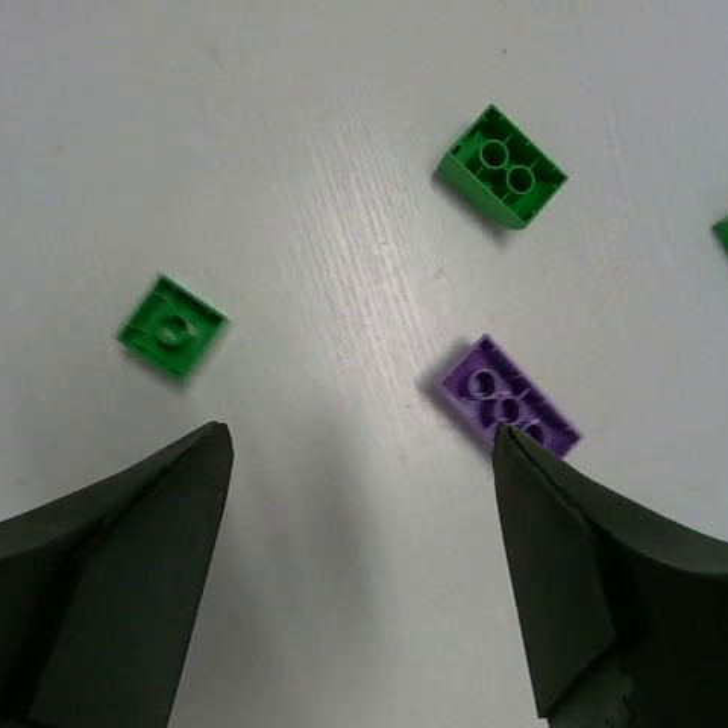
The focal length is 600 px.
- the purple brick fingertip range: 123 millimeters
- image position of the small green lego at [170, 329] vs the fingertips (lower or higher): higher
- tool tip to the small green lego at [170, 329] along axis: 83 millimeters
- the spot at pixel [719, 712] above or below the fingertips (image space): below
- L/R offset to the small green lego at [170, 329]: left by 81 millimeters
